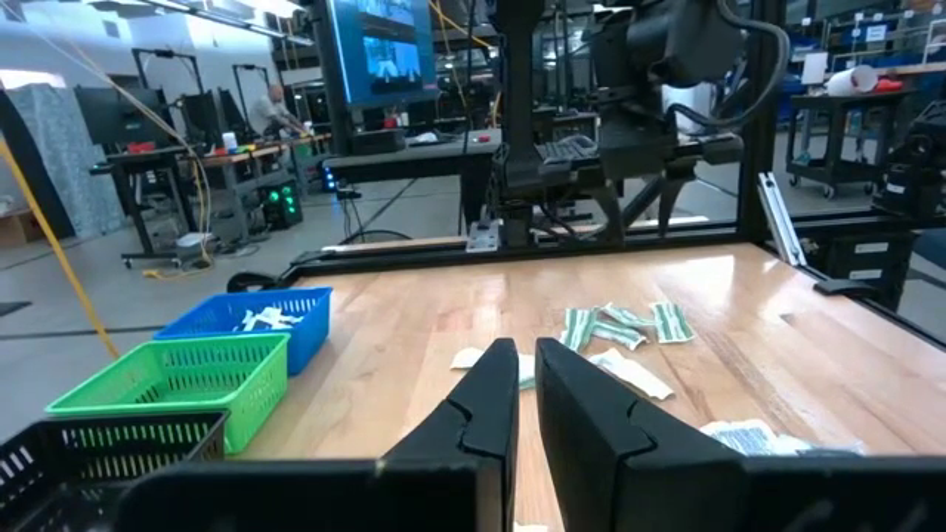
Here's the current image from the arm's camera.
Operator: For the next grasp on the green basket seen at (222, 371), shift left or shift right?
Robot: left
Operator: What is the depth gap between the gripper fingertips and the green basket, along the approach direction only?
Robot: 29.9 cm
